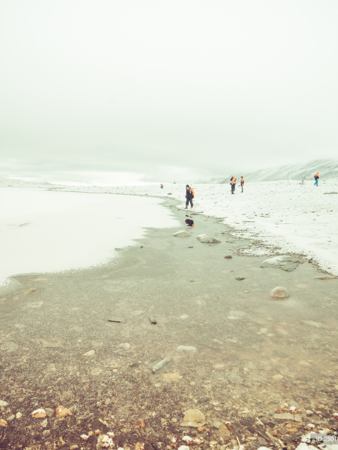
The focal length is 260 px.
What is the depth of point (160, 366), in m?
2.986
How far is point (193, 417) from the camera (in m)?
2.301
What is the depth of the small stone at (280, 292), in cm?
484.8
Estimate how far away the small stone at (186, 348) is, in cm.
332.4
